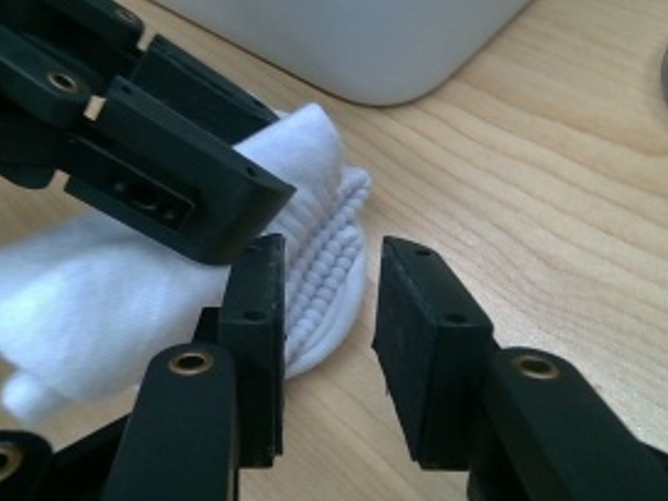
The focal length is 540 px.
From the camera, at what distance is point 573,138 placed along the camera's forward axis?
0.18m

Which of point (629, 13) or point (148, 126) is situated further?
point (629, 13)

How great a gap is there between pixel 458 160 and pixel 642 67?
76 mm

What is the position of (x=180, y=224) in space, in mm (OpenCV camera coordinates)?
(-29, -5, 99)

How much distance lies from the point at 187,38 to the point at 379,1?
0.11m

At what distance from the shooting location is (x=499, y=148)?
187 mm

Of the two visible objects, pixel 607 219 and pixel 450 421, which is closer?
pixel 450 421

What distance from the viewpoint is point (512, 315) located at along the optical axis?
0.509 feet

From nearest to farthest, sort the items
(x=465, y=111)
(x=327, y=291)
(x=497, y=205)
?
(x=327, y=291)
(x=497, y=205)
(x=465, y=111)

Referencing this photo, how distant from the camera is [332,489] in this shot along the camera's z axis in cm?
13.5

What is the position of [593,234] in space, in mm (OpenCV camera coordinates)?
(77, -5, 166)

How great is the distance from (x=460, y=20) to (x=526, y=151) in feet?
0.17

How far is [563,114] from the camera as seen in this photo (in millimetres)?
191

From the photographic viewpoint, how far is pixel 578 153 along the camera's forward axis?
0.597ft

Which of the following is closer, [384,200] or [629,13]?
[384,200]

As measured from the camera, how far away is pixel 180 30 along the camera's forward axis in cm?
24.3

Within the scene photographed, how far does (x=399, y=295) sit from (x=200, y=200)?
0.131ft

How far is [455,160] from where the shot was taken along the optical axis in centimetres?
18.6

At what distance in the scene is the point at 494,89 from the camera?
200mm

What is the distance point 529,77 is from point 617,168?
4.8 cm

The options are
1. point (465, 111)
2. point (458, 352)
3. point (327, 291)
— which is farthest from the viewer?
point (465, 111)

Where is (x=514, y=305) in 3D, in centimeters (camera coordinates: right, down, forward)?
(5.1, 1.6, 15.7)

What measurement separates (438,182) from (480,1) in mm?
65
